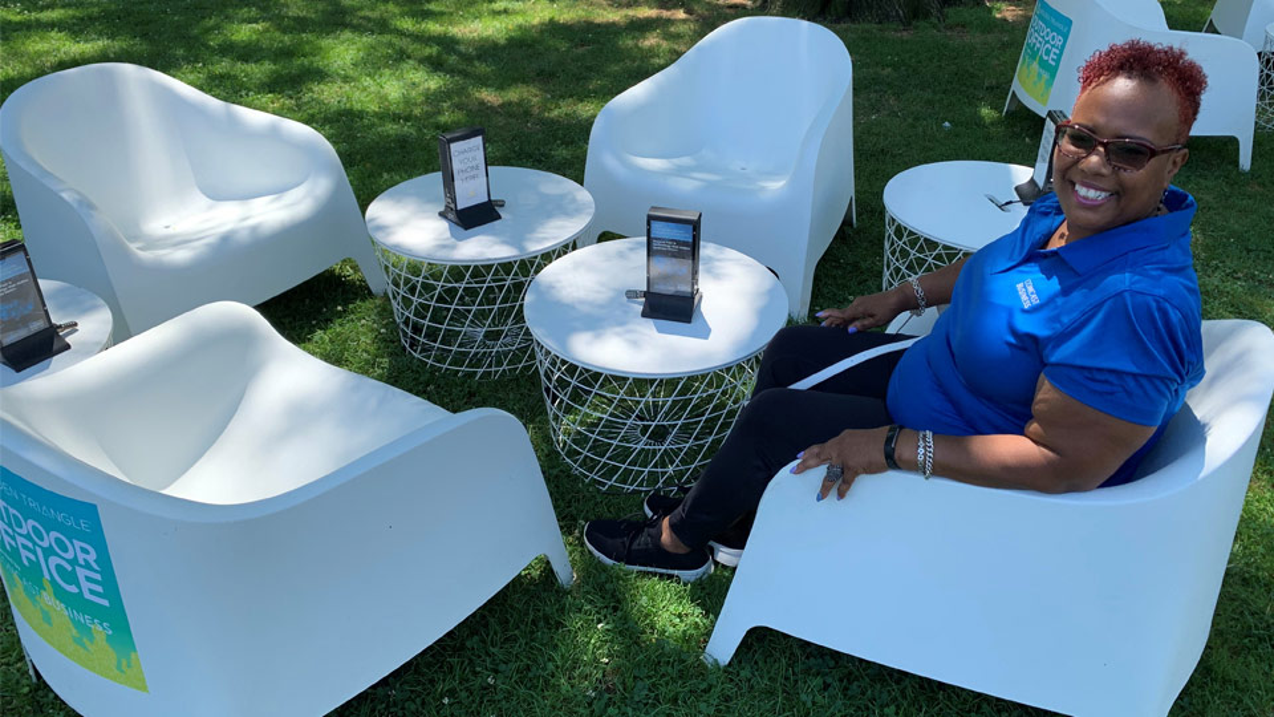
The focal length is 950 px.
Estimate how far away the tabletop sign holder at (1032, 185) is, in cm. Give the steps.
Edges: (1064, 112), (1025, 206)
True span ≈ 32.8 cm
Span in the image = √((1064 - 1025)² + (206 - 112)²) = 102 px
Depth = focal length × true span / span in the image = 950 × 32.8 / 102 = 305.5 cm
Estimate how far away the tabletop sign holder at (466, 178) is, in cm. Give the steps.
Edges: (450, 132), (477, 227)
True span ≈ 31.7 cm
Span in the image = √((477 - 450)² + (227 - 132)²) = 99 px
Depth = focal length × true span / span in the image = 950 × 31.7 / 99 = 304.2 cm
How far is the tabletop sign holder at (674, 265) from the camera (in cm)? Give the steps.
Edges: (675, 209), (669, 320)
True span ≈ 29.6 cm
Span in the image = √((675 - 669)² + (320 - 209)²) = 111 px
Depth = focal length × true span / span in the image = 950 × 29.6 / 111 = 253.3 cm
